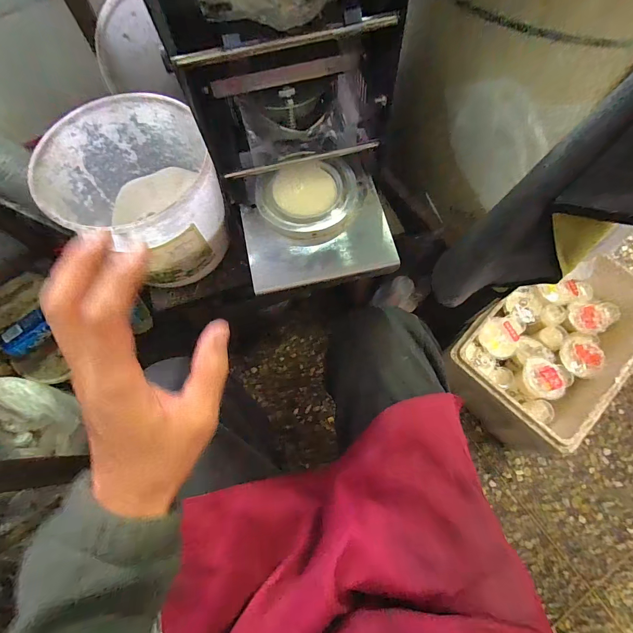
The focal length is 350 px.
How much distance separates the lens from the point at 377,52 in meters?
0.366

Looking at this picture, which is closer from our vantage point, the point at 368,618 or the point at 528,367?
the point at 368,618

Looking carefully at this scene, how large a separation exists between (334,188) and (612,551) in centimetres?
100.0

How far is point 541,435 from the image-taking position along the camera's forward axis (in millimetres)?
673

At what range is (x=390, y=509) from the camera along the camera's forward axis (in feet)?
1.281

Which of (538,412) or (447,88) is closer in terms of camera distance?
(447,88)

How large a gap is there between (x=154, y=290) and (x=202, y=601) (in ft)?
1.246

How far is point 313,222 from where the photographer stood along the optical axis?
44.3 cm

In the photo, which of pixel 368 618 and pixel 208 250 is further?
pixel 208 250

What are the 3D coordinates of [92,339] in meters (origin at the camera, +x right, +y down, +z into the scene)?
(-0.128, 0.013, 0.200)

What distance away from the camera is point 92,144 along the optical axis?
486mm

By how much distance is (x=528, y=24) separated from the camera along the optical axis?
39.4 centimetres

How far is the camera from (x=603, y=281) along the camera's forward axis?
0.835 m

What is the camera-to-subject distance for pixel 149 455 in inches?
8.54

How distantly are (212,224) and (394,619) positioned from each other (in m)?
0.496

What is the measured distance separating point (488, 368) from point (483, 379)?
0.288 feet

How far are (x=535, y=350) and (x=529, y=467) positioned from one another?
0.962 feet

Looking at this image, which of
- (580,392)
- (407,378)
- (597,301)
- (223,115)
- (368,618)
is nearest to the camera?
(368,618)

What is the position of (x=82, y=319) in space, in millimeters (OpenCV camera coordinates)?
(-132, 2, 198)

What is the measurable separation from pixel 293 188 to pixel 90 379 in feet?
1.104

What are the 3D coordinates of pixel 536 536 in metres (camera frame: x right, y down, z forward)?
(0.500, 0.500, 0.797)

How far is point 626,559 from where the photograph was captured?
77.8cm

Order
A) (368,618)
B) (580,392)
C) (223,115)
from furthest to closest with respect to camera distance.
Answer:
(580,392) > (223,115) > (368,618)
